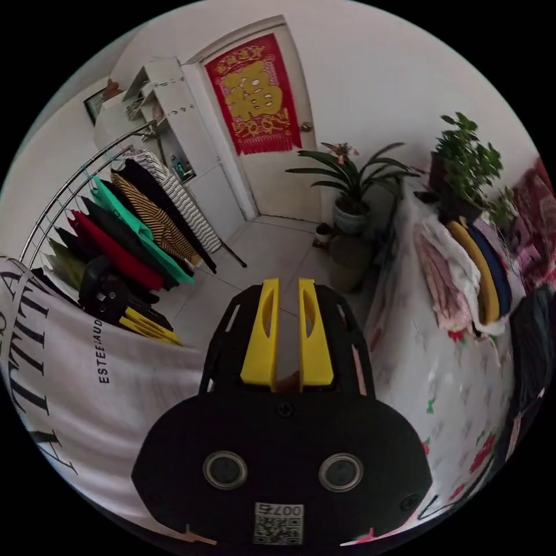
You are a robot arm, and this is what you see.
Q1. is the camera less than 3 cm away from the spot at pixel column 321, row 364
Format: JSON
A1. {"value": false}

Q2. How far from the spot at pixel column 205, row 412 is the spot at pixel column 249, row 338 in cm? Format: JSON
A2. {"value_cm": 3.9}

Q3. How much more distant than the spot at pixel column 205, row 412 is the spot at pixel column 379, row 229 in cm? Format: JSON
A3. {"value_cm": 81.9}

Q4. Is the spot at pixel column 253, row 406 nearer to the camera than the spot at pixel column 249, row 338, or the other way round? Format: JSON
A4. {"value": "spot at pixel column 253, row 406"}

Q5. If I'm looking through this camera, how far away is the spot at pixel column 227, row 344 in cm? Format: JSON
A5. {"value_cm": 7.2}

